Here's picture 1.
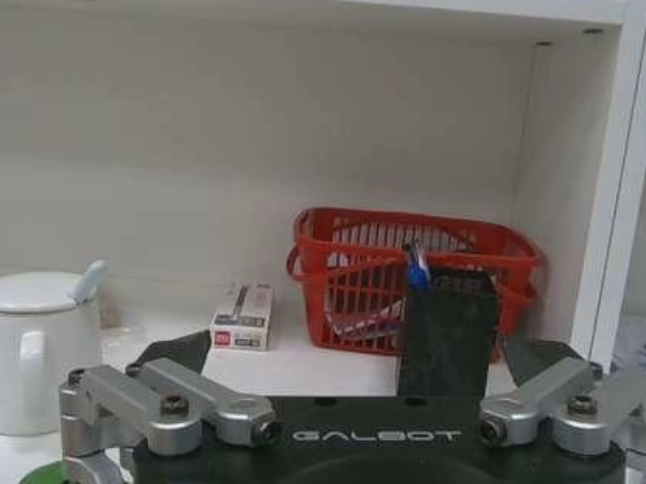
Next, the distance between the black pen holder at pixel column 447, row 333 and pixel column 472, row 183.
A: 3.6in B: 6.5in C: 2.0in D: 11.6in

D

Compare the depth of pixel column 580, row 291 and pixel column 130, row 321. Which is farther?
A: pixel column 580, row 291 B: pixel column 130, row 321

B

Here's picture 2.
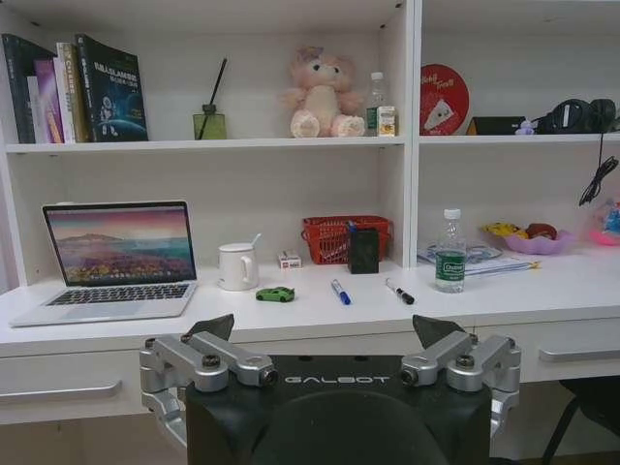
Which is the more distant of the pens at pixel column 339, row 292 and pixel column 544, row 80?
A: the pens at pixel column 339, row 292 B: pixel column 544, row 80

B

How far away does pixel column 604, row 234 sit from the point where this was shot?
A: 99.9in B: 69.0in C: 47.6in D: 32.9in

C

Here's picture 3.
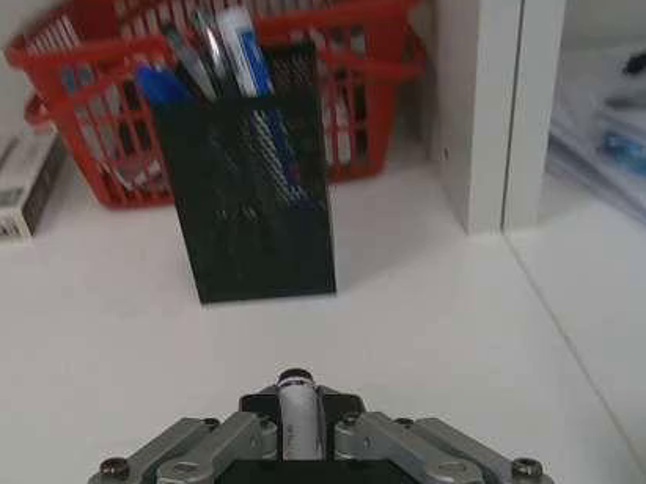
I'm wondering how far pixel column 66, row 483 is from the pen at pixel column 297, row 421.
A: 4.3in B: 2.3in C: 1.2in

A

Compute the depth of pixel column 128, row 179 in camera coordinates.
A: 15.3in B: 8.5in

A

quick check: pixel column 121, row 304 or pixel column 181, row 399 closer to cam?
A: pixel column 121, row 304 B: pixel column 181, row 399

B

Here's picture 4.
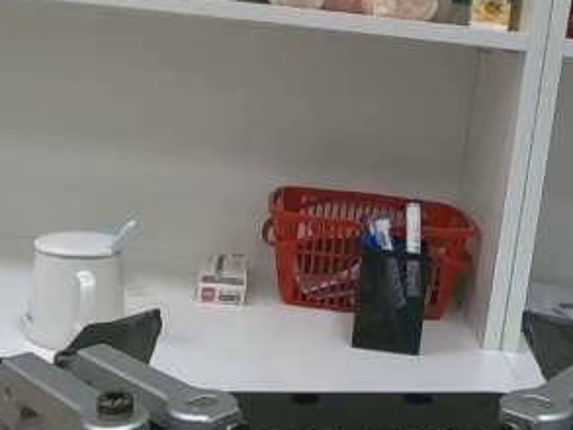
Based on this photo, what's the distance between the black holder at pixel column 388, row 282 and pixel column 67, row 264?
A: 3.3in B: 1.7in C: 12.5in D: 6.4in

C

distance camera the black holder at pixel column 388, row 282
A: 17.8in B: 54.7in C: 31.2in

C

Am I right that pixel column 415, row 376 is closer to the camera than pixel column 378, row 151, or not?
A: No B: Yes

B

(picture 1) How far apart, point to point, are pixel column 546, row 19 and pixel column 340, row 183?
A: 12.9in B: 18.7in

A

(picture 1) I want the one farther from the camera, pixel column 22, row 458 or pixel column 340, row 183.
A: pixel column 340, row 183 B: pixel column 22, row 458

A

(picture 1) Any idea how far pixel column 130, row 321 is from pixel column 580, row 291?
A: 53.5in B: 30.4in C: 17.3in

C

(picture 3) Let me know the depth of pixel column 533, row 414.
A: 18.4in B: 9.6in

B

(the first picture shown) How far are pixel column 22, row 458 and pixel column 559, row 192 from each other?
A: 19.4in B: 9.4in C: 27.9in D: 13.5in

A

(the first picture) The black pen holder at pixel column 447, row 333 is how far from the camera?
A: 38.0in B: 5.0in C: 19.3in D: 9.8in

C

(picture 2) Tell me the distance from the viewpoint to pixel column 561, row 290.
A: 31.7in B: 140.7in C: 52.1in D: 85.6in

A

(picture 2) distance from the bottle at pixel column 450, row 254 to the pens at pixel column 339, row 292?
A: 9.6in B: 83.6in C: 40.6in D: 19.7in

A

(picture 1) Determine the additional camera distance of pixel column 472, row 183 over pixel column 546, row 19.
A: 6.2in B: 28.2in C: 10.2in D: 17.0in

C

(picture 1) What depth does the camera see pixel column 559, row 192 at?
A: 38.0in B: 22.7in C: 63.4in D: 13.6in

B

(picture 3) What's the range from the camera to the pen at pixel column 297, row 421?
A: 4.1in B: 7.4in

B

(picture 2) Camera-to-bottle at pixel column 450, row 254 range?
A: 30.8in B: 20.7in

A

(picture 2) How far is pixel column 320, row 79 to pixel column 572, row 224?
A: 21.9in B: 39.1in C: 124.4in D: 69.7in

B

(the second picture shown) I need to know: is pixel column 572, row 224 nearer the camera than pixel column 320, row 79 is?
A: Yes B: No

B

